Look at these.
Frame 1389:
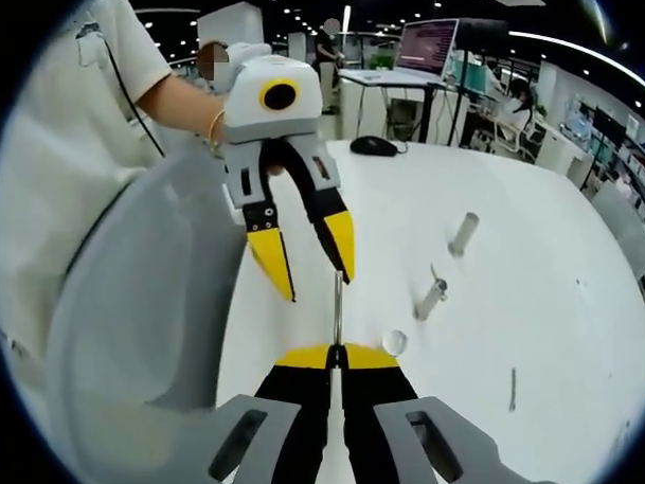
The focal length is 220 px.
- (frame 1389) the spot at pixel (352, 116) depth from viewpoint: 1.861m
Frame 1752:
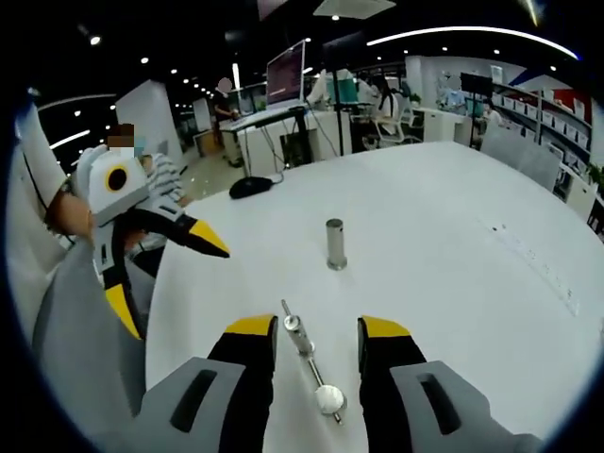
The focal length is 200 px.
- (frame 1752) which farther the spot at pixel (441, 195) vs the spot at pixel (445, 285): the spot at pixel (441, 195)
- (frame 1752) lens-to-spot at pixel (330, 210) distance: 0.362m
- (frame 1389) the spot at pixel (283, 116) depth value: 0.148m
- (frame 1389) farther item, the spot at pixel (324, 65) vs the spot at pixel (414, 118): the spot at pixel (324, 65)
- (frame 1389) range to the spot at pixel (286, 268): 0.136m
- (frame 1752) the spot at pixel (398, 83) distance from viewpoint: 4.260m
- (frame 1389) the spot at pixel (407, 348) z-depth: 0.198m
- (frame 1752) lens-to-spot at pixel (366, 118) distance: 2.002m
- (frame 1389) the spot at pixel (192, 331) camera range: 0.231m
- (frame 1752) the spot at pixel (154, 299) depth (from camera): 0.235m
